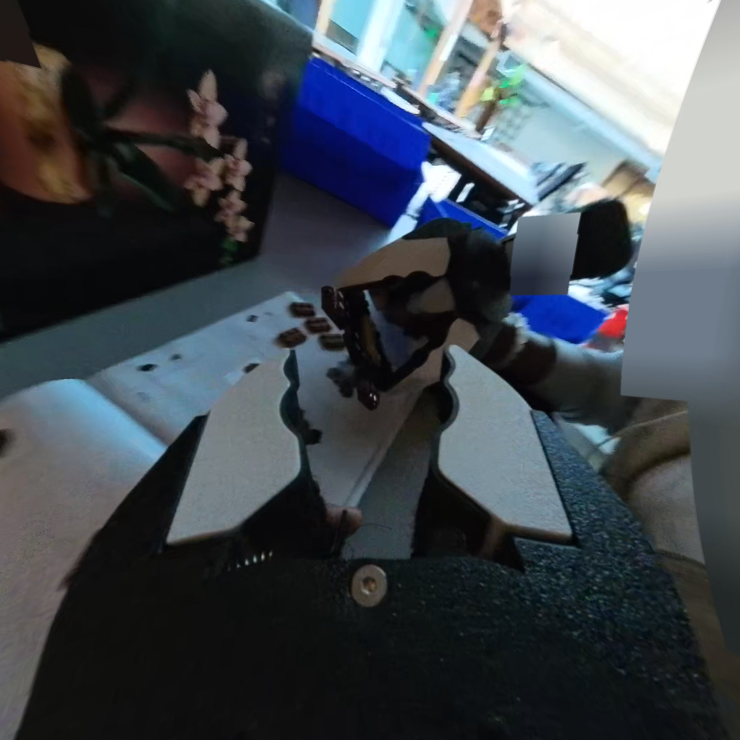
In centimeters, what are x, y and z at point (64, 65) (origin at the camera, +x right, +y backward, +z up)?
(-12.8, -13.0, 12.7)

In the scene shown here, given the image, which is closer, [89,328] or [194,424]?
[194,424]

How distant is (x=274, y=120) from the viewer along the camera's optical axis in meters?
0.243

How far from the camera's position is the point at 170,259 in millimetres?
241

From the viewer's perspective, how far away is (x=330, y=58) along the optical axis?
2796 millimetres

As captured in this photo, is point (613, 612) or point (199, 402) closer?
point (613, 612)

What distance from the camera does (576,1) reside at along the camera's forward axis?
4195 millimetres

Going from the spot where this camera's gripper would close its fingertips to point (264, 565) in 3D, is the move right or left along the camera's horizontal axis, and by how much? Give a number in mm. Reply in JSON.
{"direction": "left", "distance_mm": 18}

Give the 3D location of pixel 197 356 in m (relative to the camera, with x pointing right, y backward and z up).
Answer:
(-0.128, -0.229, 0.010)

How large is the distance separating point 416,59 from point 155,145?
6739mm

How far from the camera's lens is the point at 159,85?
16.2cm

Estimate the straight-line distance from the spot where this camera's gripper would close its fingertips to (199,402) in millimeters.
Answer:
133

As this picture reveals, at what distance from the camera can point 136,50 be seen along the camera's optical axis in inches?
5.76

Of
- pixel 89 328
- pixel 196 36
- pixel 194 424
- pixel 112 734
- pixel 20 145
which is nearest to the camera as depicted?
pixel 112 734

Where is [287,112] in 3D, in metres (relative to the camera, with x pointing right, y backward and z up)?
(-0.066, -0.250, 0.207)

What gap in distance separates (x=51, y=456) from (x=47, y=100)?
0.515 feet

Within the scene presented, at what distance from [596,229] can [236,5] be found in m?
0.237

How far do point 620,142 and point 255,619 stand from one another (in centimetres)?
682.6

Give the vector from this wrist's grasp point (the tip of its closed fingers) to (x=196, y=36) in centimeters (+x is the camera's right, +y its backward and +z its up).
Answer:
(-9.1, -1.9, 16.6)

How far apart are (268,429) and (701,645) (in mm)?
301

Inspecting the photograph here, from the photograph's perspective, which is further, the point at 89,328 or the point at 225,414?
the point at 89,328

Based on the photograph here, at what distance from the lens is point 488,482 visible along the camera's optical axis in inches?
2.75

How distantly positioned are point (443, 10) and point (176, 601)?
7.134m

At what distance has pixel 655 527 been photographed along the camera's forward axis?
0.243 meters

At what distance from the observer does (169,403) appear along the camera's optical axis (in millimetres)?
197

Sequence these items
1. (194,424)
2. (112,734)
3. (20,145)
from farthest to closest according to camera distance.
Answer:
(20,145), (194,424), (112,734)

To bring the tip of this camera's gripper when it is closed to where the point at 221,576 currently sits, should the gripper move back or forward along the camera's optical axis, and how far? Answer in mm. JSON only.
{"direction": "back", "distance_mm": 93}
